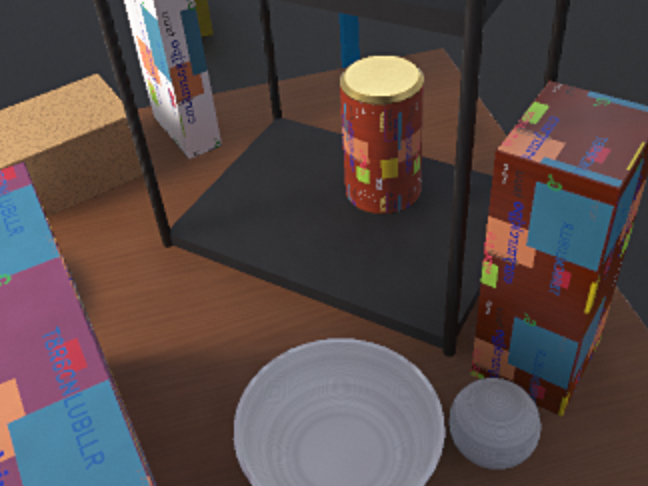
depth at the point at [395, 175]:
64 cm
estimated depth of the box at [69, 463]:
32 cm
depth order the point at [621, 69] vs the point at [29, 125] - farther:
the point at [621, 69]
